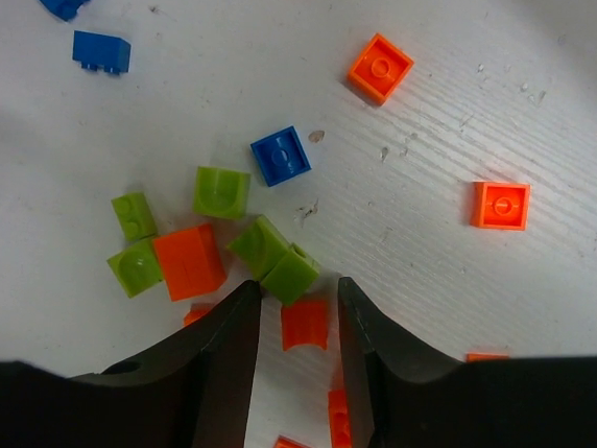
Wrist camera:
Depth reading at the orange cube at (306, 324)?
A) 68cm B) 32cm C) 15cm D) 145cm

C)

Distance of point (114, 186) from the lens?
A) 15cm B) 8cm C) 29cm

A)

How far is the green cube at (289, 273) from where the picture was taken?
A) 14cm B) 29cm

A)

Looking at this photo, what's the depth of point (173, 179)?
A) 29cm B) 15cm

B)

